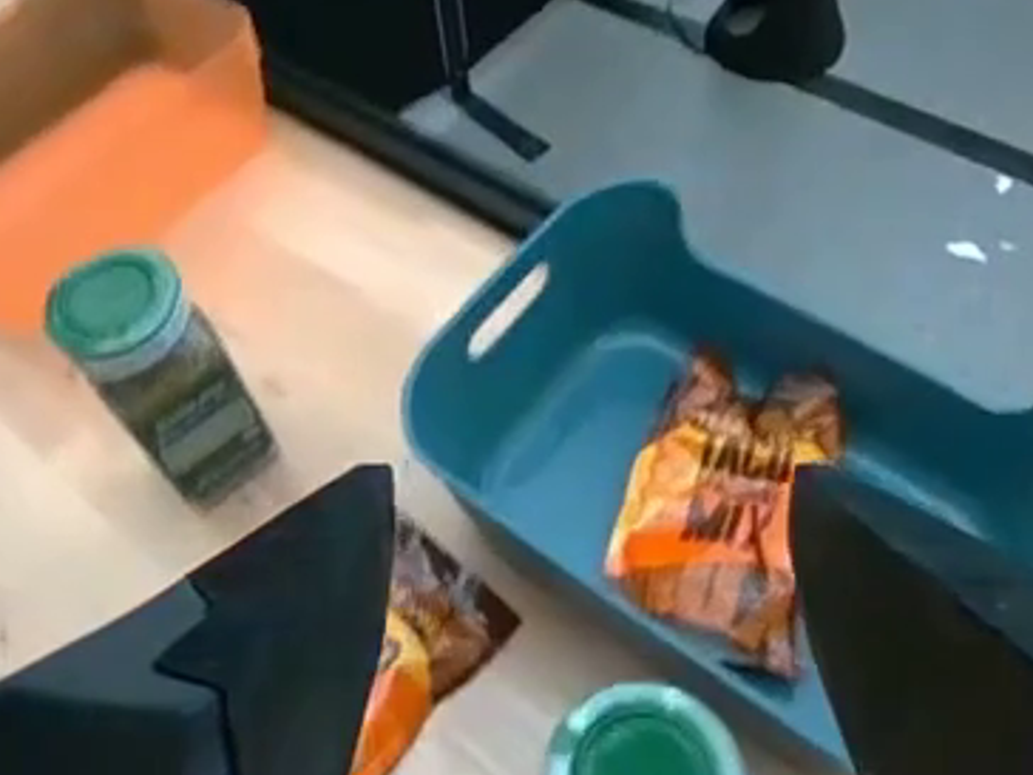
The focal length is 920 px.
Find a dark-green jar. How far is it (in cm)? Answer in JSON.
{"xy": [123, 322], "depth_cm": 28.9}
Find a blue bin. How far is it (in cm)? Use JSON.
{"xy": [534, 401], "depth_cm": 37.1}
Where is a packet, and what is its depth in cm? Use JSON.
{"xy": [699, 549], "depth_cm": 32.2}
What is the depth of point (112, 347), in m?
0.285
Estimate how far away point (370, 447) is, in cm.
37.6
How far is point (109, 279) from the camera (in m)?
0.297
